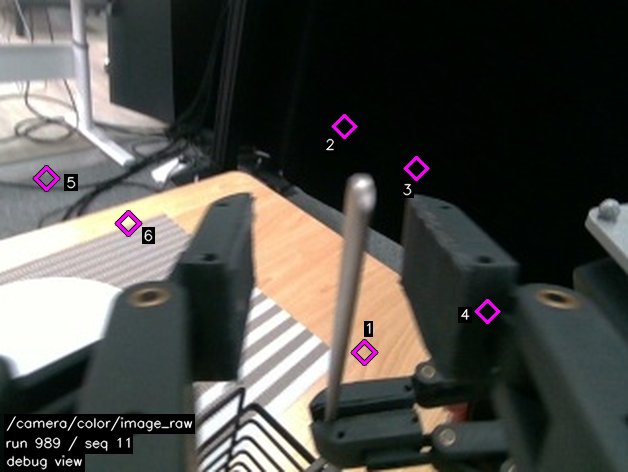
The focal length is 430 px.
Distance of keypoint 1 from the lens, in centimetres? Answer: 45 cm
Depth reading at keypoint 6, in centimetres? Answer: 52 cm
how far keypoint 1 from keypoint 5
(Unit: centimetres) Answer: 158 cm
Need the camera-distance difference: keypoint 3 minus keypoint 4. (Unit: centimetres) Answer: 103 cm
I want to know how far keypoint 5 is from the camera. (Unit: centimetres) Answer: 156 cm
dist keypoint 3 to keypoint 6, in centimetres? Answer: 78 cm
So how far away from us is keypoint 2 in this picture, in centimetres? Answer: 127 cm
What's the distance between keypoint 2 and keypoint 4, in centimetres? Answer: 124 cm
